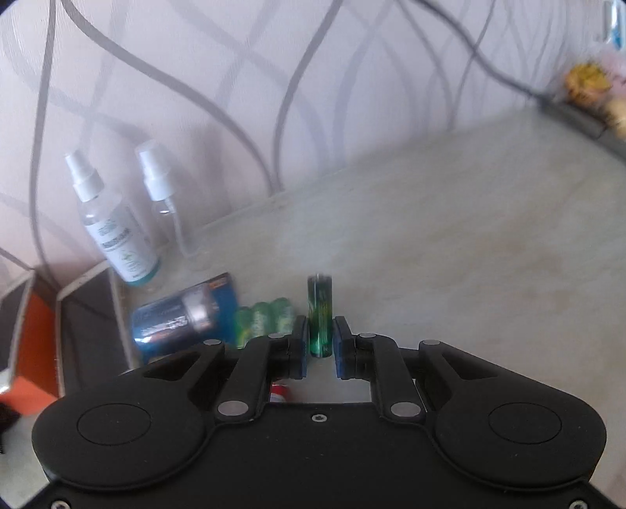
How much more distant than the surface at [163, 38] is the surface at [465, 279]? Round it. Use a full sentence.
Taking the surface at [163, 38] as the reference, the surface at [465, 279] is farther away by 11 centimeters.
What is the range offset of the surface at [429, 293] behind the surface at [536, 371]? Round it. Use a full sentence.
The extra depth of the surface at [429, 293] over the surface at [536, 371] is 7 centimeters.
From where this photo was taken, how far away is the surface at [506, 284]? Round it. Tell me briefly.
The surface at [506, 284] is at a depth of 23 centimeters.
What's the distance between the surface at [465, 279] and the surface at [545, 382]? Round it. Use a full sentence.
The vector from the surface at [465, 279] to the surface at [545, 382] has a length of 12 centimeters.
